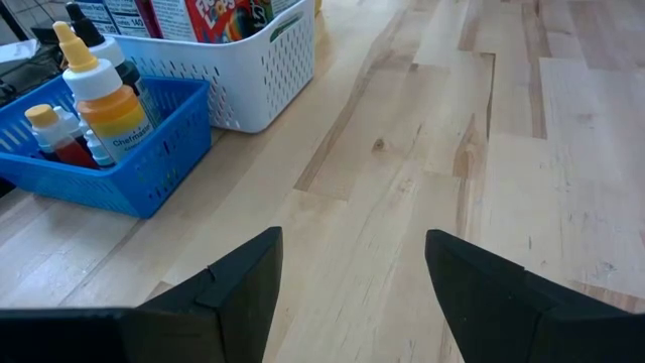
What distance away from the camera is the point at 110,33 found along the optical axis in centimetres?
27.9

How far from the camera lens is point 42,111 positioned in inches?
8.99

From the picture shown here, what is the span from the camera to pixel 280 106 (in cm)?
30.7

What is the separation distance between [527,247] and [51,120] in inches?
12.98

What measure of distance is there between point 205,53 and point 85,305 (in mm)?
181

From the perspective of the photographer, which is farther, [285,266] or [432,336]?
[285,266]

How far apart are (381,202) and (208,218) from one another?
0.12 m

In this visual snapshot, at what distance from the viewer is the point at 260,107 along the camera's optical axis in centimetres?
27.7

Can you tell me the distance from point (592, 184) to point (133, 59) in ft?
1.19

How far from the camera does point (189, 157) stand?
0.26m

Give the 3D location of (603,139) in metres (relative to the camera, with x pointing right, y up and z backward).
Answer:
(0.219, 0.036, -0.255)

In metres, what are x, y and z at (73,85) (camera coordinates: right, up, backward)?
(-0.150, 0.059, -0.192)

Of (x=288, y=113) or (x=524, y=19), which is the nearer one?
(x=288, y=113)

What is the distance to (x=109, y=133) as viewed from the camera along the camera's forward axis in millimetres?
210

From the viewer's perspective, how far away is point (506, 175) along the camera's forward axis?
0.24 m

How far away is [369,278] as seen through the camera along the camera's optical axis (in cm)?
18.7

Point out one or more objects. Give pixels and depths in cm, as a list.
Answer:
- upright squeeze bottle (104,96): 19.8 cm
- blue bin (151,172): 21.8 cm

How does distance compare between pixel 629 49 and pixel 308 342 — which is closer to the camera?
pixel 308 342
